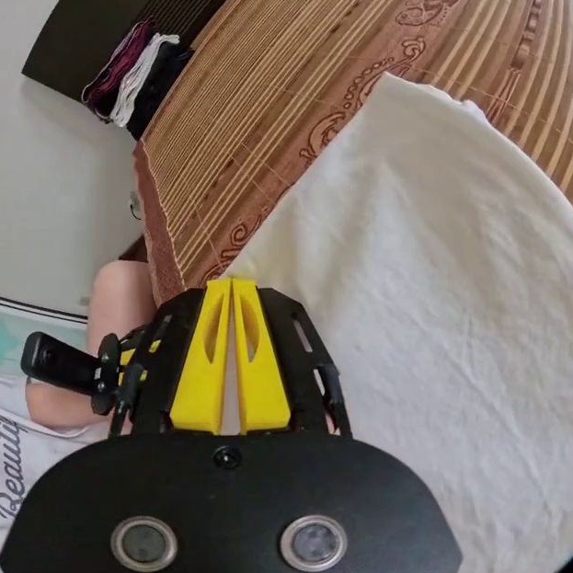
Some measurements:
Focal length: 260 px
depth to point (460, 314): 13 centimeters
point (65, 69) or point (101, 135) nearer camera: point (65, 69)
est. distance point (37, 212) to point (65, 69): 85 centimeters
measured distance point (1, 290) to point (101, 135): 133 centimeters
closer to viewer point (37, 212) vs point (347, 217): point (347, 217)
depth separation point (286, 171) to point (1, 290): 82 centimeters
